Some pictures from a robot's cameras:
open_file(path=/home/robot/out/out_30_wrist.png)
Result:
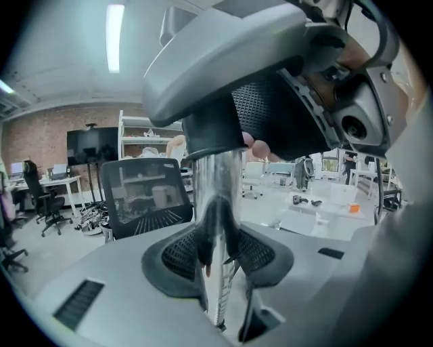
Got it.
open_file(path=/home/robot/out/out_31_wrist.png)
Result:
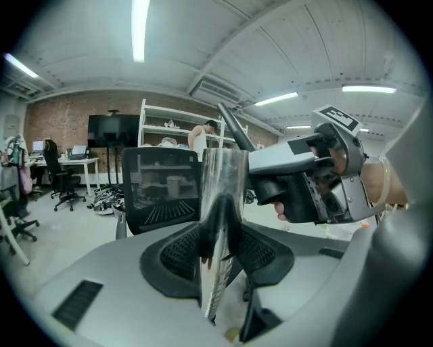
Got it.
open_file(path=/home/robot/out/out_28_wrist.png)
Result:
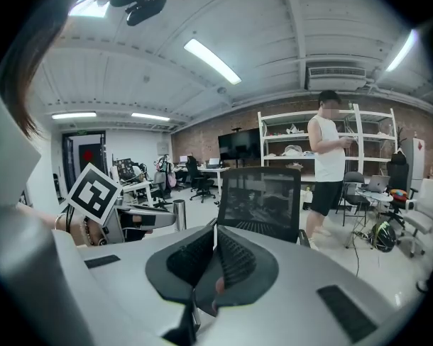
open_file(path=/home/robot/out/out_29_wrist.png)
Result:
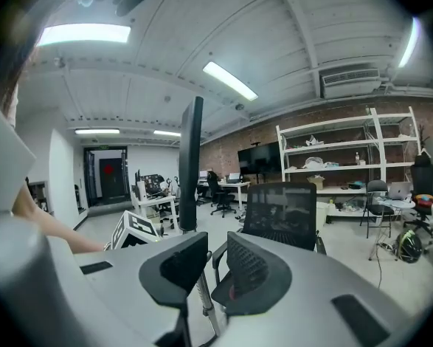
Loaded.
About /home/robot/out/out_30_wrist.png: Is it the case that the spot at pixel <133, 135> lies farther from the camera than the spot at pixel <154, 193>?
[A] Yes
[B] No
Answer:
A
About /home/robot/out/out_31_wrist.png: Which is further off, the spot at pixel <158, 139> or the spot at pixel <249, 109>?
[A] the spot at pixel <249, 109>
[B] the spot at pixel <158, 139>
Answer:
A
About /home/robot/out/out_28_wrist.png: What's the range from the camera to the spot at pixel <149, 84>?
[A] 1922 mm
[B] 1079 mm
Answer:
A
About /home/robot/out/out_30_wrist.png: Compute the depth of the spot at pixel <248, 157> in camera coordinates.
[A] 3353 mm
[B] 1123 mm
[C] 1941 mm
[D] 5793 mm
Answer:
D
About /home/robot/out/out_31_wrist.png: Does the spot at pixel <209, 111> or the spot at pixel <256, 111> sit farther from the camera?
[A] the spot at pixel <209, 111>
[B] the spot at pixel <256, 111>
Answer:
B
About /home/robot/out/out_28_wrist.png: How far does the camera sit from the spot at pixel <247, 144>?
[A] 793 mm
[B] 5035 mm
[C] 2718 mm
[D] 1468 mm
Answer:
C
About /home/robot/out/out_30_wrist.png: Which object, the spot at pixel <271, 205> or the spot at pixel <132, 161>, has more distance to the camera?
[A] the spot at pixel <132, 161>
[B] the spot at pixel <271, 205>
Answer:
B
